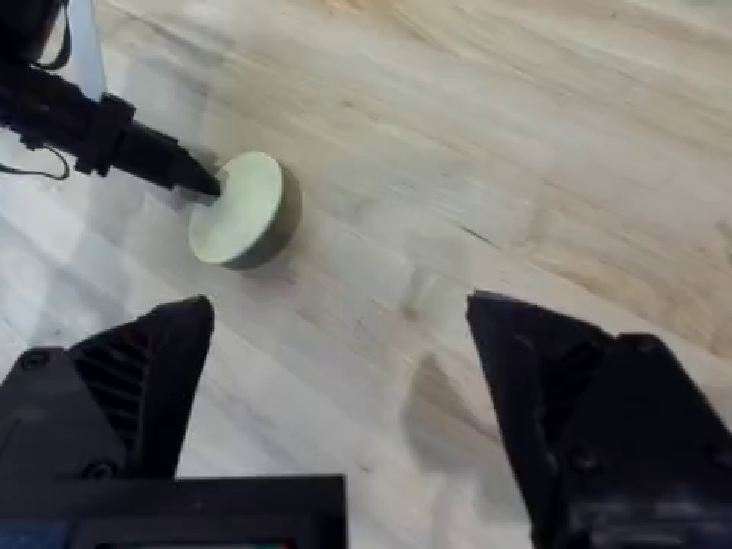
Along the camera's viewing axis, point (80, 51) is 428 millimeters out.
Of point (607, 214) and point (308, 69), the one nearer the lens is point (607, 214).
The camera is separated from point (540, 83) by 475 millimeters.
